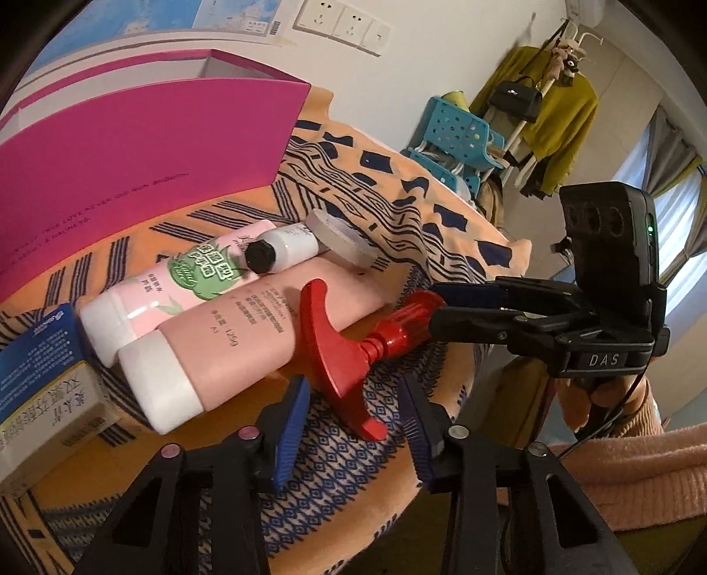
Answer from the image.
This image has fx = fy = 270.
How long would a straight line from pixel (353, 248) to pixel (306, 504) be, in centimetres? No need to be exact. Say it as you would aloud.
Fifteen centimetres.

What depth does the camera see pixel (306, 504) at, in centimetres? No need to be exact. Say it as you would aloud.
Ten centimetres.

What's the straight distance from pixel (496, 399) over to pixel (268, 289), in centimetres? No need to be exact. Say it as you would aloud.
One hundred twenty-one centimetres.

